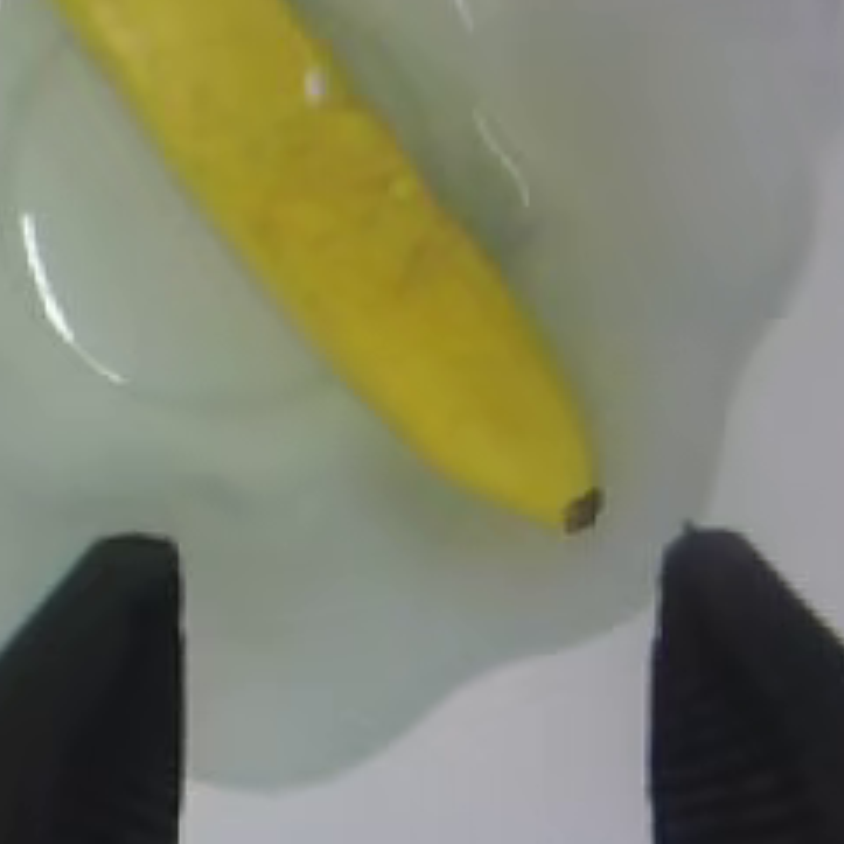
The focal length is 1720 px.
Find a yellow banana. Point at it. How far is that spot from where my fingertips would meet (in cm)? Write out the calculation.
Where the fingertips would meet: pixel (423, 657), depth ≈ 12.0 cm
Yellow banana: pixel (306, 183), depth ≈ 31.9 cm
Ahead = object depth − fingertip depth = 31.9 − 12.0 = 19.9 cm
Right of the fingertips ≈ -1.8 cm
Down from the fingertips ≈ -3.5 cm
Straight-line distance = √(ahead² + right² + down²) = √(19.9² + (-1.8)² + (-3.5)²) = 20.3 cm
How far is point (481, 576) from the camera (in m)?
0.353
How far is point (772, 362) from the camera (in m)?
0.362
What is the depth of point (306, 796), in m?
0.348
